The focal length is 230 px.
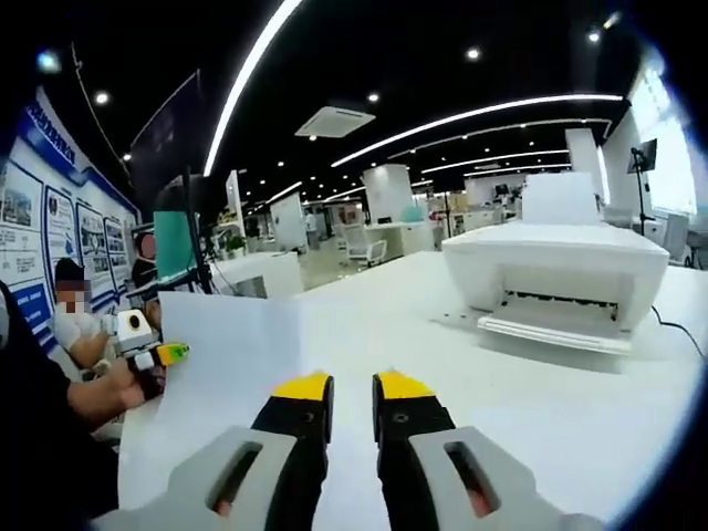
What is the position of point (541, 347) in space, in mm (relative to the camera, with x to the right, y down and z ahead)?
(277, 116, 244)

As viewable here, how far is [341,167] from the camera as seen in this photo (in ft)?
16.902

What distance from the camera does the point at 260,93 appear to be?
7.201 ft

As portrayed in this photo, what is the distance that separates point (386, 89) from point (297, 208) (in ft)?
7.398

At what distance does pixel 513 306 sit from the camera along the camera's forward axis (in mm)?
356

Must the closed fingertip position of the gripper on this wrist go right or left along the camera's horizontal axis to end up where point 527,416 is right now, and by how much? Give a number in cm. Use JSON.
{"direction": "right", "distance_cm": 16.8}

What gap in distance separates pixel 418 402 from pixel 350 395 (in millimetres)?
215

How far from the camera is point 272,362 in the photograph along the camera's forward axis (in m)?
0.244

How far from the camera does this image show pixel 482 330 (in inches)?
13.59

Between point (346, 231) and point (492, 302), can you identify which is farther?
point (346, 231)

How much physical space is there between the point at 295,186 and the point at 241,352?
5.281 metres

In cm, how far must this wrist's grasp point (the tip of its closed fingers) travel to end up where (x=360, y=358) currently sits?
23.2

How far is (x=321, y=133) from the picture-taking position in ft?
10.617

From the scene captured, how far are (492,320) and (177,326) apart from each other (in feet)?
1.504

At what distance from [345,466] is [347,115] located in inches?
138.29

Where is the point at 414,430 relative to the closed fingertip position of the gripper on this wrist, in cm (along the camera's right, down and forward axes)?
(0.9, -0.2, -6.6)

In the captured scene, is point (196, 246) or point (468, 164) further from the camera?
point (468, 164)

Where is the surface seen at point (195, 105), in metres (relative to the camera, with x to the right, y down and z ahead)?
(-0.523, -0.543, 0.492)

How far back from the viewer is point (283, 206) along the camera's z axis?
8.914 feet

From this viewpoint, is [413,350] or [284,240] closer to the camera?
[413,350]

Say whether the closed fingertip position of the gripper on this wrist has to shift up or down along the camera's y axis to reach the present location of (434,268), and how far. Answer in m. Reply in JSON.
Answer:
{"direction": "up", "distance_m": 0.059}

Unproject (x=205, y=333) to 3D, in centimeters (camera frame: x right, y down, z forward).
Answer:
(-18.8, 8.2, 24.6)

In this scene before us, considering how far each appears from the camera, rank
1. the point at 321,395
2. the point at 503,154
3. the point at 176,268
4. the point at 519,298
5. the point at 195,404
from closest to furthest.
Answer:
the point at 321,395 < the point at 195,404 < the point at 519,298 < the point at 176,268 < the point at 503,154

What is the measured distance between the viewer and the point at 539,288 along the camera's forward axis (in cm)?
31.4

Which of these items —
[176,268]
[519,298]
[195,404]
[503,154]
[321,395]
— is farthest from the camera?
[503,154]

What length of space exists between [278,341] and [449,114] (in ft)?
14.495

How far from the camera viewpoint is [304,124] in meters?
2.844
